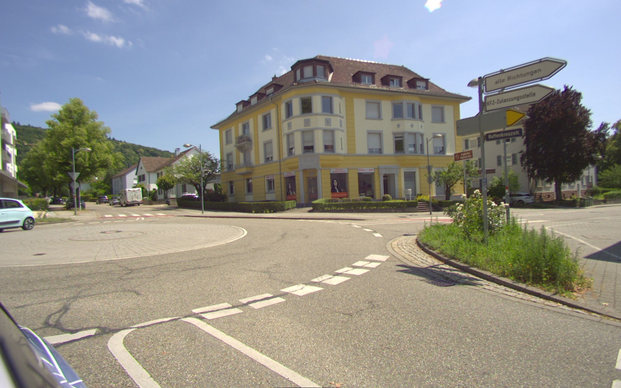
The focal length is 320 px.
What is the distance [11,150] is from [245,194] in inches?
1803

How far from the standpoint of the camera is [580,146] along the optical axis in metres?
35.0

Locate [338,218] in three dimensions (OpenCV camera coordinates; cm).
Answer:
(203, 157, 2017)

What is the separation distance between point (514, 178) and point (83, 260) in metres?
41.4

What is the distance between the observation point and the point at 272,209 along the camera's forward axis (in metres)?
24.7

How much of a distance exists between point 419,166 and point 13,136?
2593 inches

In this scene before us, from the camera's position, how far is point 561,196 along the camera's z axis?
39.5m

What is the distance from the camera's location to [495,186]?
38184 millimetres

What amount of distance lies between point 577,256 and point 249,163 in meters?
35.1

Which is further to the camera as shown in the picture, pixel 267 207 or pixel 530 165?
pixel 530 165

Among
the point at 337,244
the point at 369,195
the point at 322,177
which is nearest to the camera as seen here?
the point at 337,244

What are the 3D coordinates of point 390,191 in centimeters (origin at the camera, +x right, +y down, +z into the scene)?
(871, -11, 3299)

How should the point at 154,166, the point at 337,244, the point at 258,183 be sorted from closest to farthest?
the point at 337,244 → the point at 258,183 → the point at 154,166

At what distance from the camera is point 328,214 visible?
22.8 m

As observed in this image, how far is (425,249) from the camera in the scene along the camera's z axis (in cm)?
809

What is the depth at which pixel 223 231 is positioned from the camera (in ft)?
43.0

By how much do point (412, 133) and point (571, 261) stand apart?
2981 cm

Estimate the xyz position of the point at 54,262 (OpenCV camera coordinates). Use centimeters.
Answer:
(-584, 157, 751)

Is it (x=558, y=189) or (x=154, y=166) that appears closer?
(x=558, y=189)

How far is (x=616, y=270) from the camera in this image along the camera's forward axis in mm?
5656

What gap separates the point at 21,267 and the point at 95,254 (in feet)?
4.95

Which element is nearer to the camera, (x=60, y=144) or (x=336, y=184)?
(x=336, y=184)

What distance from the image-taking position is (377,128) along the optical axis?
105ft
